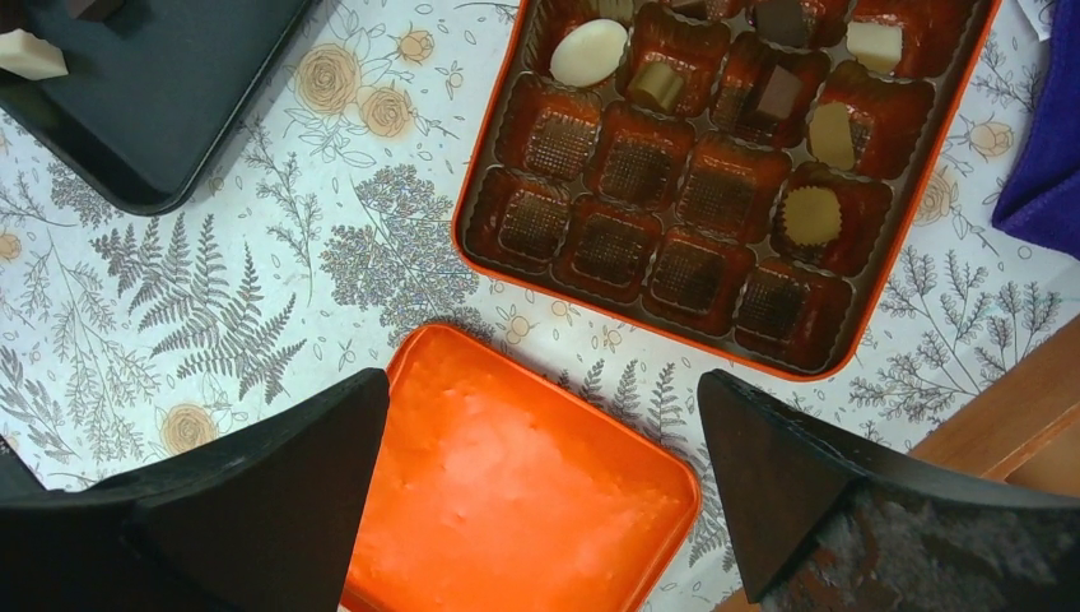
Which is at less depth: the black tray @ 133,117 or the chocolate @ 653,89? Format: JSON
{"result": "chocolate"}
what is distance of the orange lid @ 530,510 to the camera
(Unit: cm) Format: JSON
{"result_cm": 31.3}
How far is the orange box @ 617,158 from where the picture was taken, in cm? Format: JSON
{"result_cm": 28.5}
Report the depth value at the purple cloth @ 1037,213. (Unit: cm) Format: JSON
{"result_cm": 24.6}
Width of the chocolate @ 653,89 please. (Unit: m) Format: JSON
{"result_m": 0.023}
